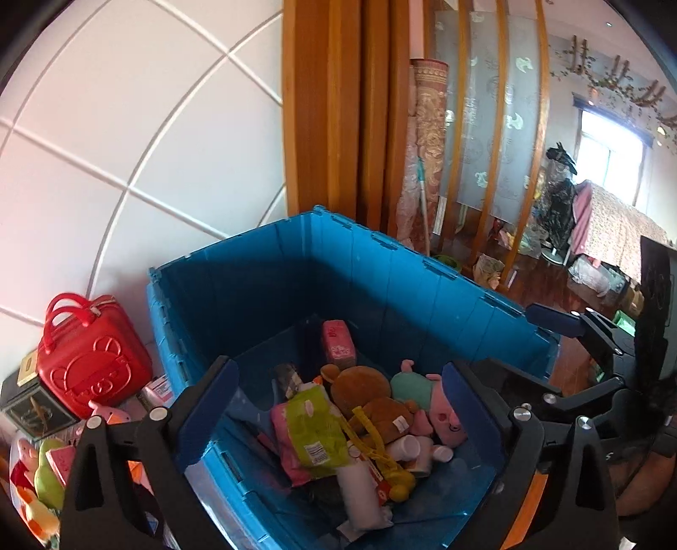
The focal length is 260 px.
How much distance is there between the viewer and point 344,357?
51.8 centimetres

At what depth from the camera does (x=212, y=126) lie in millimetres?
515

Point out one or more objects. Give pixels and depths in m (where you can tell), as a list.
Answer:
- red toy suitcase (89, 364)
- dark box (30, 402)
- container rise wooden door frames (339, 106): 0.587 m
- white panelled wall (140, 140): 0.398 m

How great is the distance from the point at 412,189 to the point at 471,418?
3.543ft

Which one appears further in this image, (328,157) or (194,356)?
(328,157)

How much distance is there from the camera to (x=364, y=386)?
44.6cm

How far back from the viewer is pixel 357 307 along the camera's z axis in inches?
22.98

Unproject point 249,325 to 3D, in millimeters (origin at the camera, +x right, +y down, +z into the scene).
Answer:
(-214, 95, 597)

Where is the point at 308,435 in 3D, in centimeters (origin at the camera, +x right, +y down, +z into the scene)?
(-4.8, 23.5, 36.2)

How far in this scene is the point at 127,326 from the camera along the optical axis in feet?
1.455

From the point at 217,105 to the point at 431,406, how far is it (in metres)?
0.828

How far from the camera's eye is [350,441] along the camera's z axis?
1.247 ft

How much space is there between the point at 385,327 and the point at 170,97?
29.19 inches

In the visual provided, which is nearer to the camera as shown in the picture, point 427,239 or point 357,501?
point 357,501

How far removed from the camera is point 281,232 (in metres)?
0.563

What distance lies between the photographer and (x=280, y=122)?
64.6cm

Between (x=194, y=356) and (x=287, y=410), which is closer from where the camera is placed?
(x=194, y=356)

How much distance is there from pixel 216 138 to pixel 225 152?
0.161 feet
